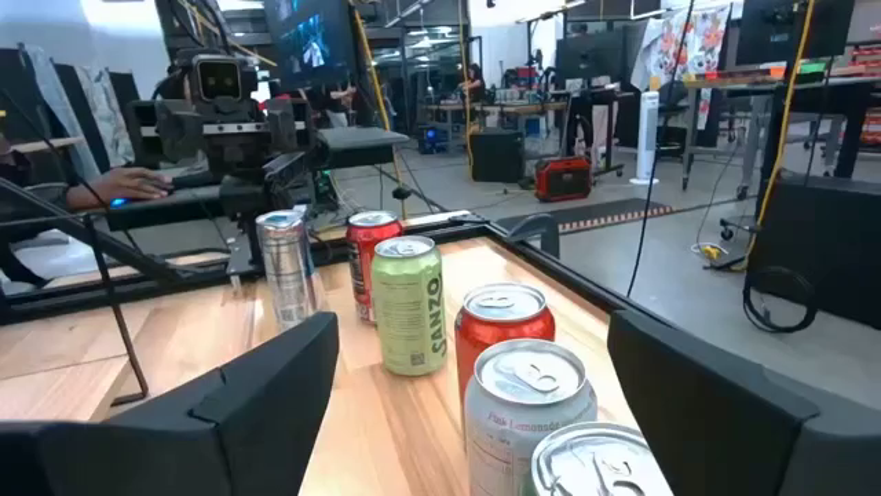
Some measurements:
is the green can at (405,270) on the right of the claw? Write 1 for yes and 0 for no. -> 0
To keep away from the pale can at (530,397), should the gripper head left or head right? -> left
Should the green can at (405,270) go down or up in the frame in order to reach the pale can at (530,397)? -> down
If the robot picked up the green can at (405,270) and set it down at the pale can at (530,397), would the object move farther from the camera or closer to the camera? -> closer
